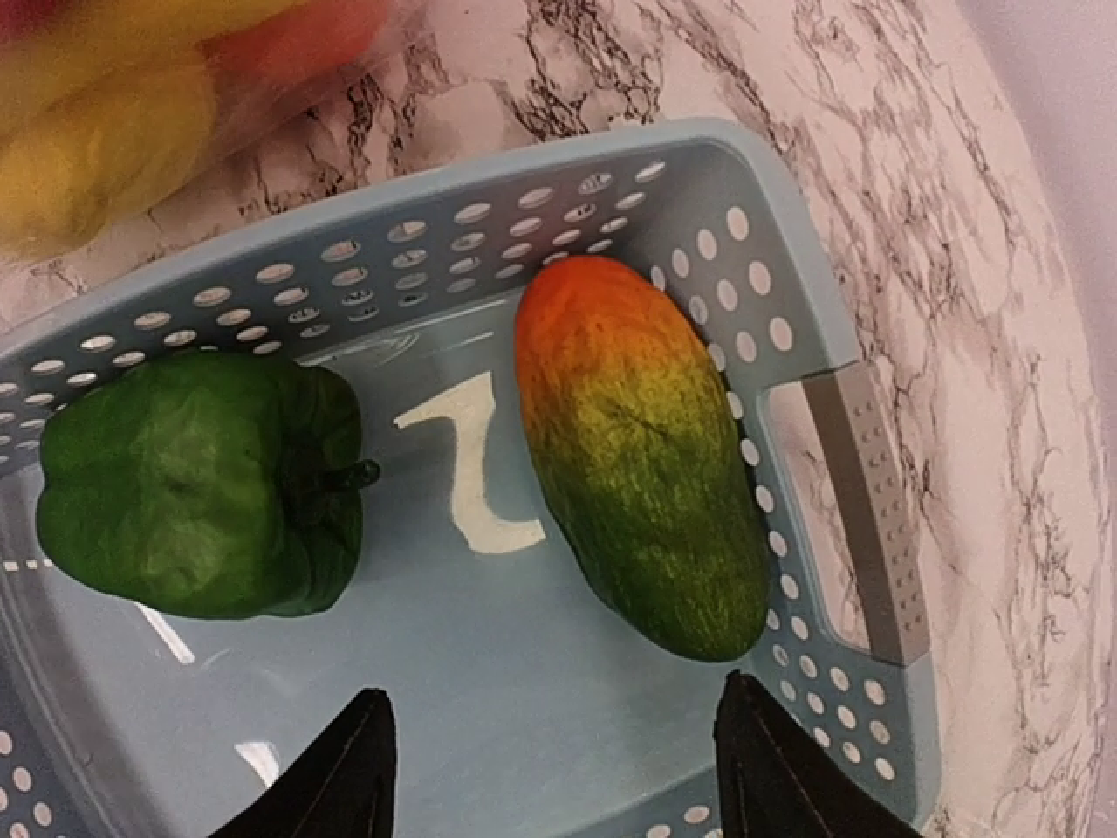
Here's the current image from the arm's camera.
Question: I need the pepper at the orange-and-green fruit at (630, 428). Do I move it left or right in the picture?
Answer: Right

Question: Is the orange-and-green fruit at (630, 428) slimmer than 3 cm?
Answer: Nope

